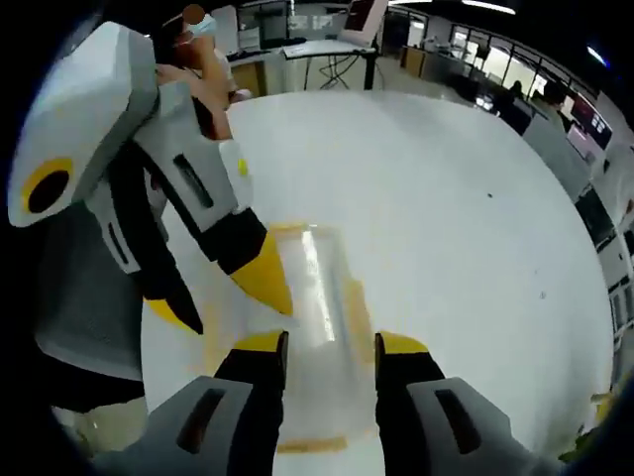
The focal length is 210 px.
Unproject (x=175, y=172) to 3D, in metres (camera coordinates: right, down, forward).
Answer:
(-0.058, -0.027, 0.064)

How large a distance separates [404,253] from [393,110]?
0.435m

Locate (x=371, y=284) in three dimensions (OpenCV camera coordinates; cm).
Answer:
(5.3, 4.7, 22.3)

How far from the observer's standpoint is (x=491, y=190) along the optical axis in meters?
0.309

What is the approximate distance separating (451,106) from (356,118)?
468mm

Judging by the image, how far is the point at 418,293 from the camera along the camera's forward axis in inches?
8.50

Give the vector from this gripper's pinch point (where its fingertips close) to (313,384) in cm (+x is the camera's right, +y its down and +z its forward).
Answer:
(-2.1, 8.3, 4.2)

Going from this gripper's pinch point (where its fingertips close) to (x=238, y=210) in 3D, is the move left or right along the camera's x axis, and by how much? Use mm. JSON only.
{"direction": "left", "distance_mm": 46}

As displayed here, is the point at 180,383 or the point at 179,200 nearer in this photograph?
the point at 179,200

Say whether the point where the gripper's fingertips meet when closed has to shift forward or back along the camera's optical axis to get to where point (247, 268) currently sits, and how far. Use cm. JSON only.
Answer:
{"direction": "back", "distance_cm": 3.7}

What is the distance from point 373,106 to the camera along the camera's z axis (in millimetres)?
467

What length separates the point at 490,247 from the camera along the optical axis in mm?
244

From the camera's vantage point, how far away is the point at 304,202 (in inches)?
11.11

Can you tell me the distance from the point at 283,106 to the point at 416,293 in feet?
1.734

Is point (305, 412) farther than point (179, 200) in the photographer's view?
Yes

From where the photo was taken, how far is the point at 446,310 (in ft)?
0.665

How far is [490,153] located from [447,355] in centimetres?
52.3

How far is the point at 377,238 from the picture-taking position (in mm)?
253

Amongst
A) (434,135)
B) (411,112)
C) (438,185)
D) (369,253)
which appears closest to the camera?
(369,253)

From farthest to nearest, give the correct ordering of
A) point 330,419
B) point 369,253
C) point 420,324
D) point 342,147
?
point 342,147 > point 369,253 > point 420,324 > point 330,419

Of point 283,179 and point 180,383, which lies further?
point 283,179

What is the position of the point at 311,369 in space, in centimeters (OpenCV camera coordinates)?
(-1.2, 12.5, 17.8)

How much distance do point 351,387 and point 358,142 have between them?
385 millimetres

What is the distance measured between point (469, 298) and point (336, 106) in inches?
20.01

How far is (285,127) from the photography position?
0.398 meters

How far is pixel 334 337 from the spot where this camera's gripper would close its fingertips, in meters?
0.078

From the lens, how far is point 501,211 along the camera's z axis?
0.926 ft
